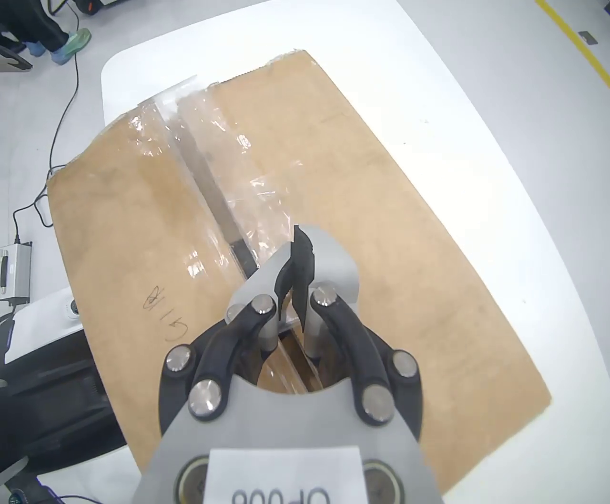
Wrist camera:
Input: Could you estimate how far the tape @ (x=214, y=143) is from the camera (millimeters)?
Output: The depth is 160 mm.
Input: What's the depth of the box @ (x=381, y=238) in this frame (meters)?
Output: I'd say 0.146 m.
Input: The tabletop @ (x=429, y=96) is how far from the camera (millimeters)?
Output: The depth is 350 mm.
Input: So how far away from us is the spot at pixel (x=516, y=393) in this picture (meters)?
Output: Depth: 0.122 m.
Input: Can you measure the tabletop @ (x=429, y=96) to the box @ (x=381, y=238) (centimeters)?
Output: approx 35.4 cm
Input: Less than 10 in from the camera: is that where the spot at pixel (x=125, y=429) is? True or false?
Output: true
